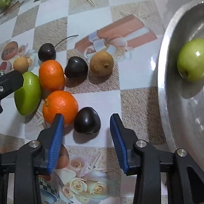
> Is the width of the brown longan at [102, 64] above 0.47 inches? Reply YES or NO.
YES
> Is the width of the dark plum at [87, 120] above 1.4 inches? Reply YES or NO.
NO
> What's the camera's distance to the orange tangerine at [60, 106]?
Somewhere near 13.5 centimeters.
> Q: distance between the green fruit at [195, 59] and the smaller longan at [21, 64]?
roughly 21.9 centimeters
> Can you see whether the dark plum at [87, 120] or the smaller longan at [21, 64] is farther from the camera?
The smaller longan is more distant.
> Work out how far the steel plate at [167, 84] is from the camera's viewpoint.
Around 10.7 centimeters.
